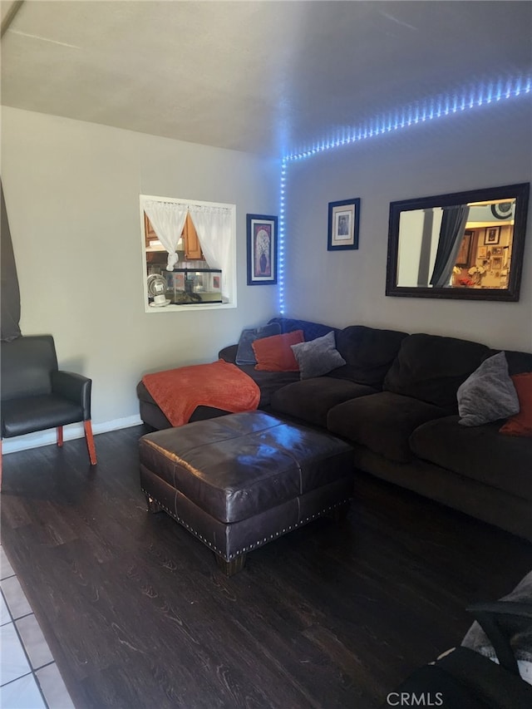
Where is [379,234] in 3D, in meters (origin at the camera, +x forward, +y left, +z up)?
(3.89, -0.99, 1.04)

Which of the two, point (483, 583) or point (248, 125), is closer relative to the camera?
point (483, 583)

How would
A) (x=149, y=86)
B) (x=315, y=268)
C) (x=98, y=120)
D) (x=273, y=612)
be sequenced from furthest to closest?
1. (x=315, y=268)
2. (x=98, y=120)
3. (x=149, y=86)
4. (x=273, y=612)

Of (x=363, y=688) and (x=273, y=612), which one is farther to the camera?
(x=273, y=612)

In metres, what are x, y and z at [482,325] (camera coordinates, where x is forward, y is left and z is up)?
(3.26, -1.57, 0.21)

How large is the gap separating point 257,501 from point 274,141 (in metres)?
3.26

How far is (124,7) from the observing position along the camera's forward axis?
1923mm

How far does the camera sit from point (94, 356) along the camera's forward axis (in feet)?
12.3

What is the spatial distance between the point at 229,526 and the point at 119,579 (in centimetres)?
57

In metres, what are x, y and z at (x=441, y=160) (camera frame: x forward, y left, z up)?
(3.38, -1.33, 1.47)

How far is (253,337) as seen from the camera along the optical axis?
4375 millimetres

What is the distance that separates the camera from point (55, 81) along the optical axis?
271cm

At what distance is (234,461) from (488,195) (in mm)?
2527

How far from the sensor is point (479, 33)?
2143 mm

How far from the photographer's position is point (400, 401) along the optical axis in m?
3.06

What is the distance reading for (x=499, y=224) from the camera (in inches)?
121

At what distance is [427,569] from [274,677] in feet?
3.01

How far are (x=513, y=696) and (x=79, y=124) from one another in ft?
13.1

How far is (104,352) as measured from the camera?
3807mm

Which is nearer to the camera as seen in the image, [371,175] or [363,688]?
[363,688]

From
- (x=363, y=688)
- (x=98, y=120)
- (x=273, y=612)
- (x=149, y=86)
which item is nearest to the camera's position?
(x=363, y=688)

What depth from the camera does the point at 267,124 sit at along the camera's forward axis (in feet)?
11.5

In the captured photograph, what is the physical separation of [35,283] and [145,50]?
1871mm
